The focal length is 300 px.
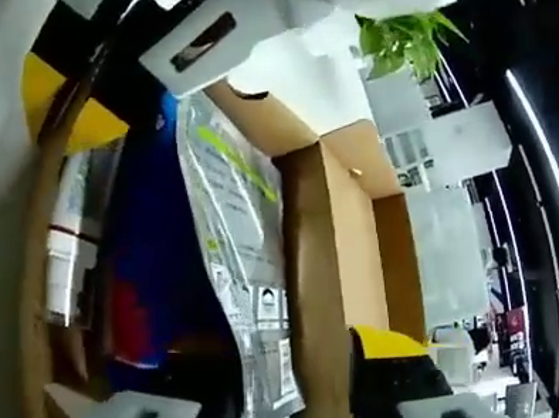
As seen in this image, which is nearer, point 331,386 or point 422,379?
point 422,379

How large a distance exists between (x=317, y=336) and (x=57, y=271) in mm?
143

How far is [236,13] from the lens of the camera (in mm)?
78

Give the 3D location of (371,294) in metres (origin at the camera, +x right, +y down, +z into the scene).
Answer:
(0.077, 0.072, 0.238)

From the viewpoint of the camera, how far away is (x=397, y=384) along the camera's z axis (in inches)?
2.68

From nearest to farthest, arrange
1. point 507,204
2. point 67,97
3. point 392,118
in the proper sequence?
point 67,97 < point 392,118 < point 507,204

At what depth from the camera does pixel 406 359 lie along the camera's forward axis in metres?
0.08

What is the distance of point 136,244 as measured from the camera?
11.7 centimetres

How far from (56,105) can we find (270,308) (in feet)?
0.47

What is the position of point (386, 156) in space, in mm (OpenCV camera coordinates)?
(96, -46, 254)

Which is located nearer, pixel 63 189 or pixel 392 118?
pixel 63 189

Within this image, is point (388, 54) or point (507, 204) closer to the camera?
point (388, 54)

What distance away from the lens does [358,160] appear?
0.812 ft

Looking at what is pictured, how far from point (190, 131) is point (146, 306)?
7.8 centimetres

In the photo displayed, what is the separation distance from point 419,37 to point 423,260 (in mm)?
692

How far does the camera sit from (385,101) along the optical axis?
161.4 centimetres

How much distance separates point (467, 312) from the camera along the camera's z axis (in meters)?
0.79

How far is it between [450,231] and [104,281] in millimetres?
1015

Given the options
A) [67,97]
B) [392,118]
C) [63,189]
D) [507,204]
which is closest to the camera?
[67,97]

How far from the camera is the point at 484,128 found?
4.17 metres

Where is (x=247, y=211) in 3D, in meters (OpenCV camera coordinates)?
(-0.017, 0.002, 0.159)

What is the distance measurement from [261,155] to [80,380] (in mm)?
172

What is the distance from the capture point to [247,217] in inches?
6.21
